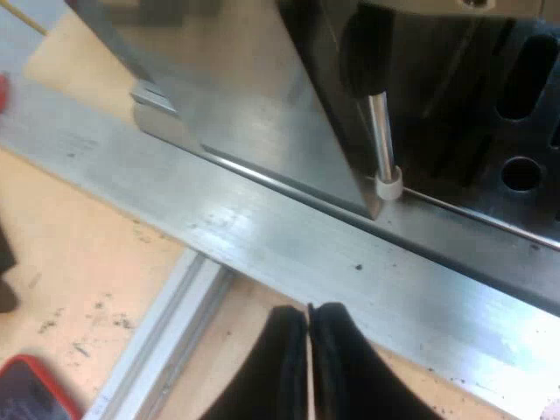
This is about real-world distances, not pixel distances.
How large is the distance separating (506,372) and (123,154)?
9.90 inches

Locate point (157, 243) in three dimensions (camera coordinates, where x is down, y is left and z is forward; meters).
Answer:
(0.014, 0.087, 0.359)

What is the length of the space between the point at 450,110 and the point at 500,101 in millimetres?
26

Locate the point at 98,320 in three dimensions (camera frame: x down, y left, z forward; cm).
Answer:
(6.4, 12.4, 35.1)

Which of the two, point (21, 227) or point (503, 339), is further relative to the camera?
point (21, 227)

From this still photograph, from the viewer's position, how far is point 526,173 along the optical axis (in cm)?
27.0

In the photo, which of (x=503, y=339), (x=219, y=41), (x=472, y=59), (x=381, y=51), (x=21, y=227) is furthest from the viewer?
(x=21, y=227)

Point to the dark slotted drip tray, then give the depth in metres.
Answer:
(525, 96), 0.284 metres

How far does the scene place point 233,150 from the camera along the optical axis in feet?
0.992

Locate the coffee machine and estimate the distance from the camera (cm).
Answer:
(254, 105), 23.2 cm

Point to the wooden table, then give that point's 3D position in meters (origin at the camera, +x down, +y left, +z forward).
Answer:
(79, 262), at (0.027, 0.144, 0.370)

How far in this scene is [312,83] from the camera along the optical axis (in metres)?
0.187

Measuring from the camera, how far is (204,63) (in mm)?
220

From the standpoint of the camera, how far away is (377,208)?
0.279 m

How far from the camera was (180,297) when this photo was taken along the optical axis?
32.1cm

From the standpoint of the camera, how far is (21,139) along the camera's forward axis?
36.5 cm

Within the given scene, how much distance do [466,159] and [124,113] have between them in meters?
0.227

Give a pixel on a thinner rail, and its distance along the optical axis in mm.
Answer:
[166, 332], 316 mm

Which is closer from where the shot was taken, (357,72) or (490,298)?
(357,72)

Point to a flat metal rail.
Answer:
(350, 262)

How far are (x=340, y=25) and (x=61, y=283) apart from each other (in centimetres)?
28.7

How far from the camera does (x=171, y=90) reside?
0.891ft
